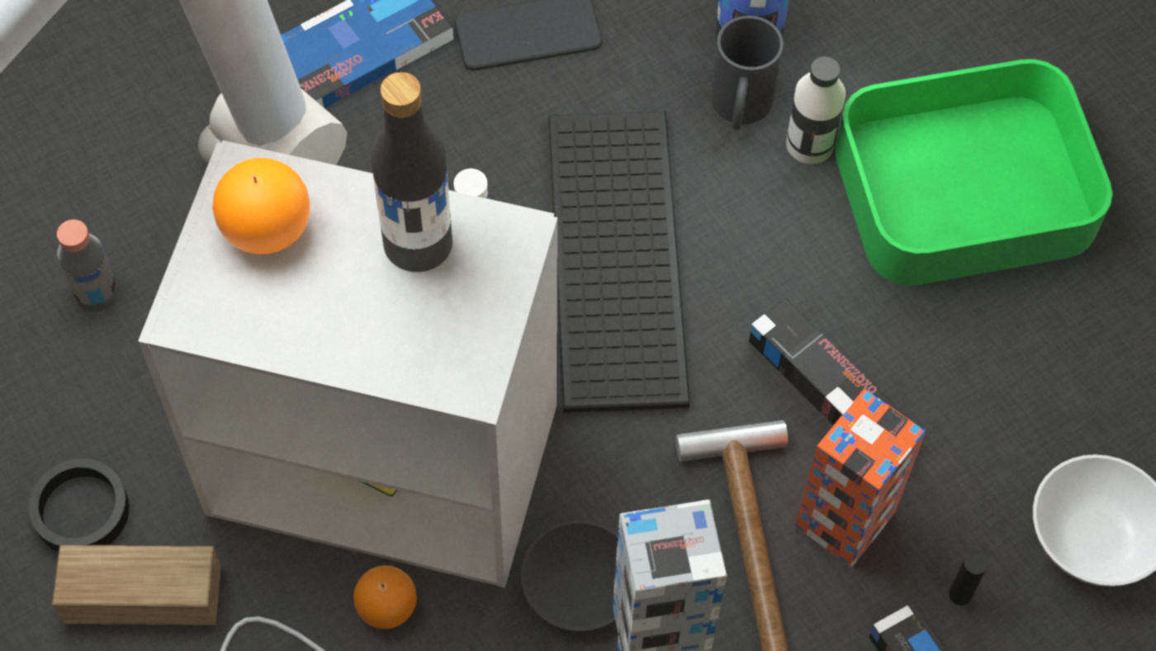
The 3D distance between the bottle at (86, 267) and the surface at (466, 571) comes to 0.49 m.
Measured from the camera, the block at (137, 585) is 1.96 m away.
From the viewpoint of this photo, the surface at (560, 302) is 2.15 m away.
